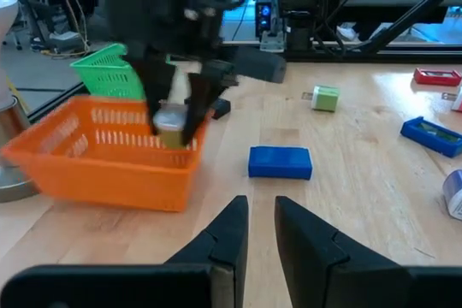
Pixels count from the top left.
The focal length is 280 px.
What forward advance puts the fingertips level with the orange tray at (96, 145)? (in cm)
approximately 20.5 centimeters
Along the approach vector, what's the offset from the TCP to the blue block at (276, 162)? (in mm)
approximately 162 millimeters
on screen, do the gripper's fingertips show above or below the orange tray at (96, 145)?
below
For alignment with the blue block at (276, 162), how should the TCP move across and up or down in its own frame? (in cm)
right: 3.2 centimeters, down: 4.3 centimeters
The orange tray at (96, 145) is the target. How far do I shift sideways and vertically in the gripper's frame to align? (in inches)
left: 6.6 inches, down: 1.5 inches
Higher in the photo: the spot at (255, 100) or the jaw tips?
the spot at (255, 100)
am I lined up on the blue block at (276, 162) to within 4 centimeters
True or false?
false
